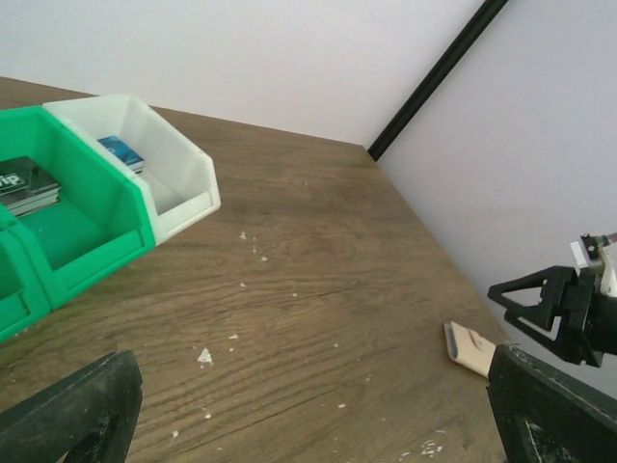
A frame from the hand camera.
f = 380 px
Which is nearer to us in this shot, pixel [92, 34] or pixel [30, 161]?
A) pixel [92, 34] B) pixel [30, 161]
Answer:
B)
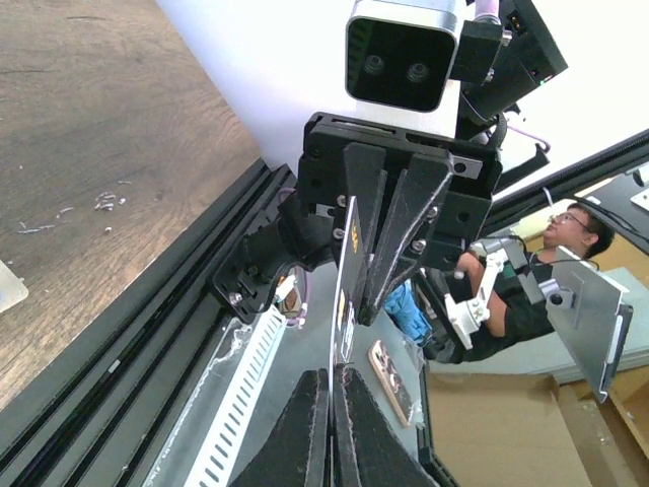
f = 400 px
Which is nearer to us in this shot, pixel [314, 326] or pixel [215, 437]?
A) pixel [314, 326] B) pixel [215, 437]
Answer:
B)
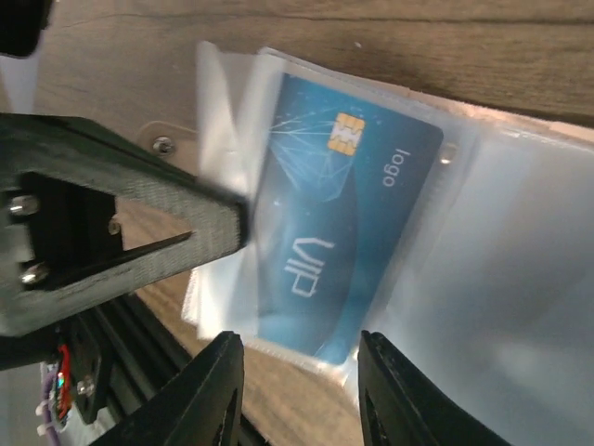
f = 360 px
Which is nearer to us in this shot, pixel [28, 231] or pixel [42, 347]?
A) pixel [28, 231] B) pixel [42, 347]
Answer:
A)
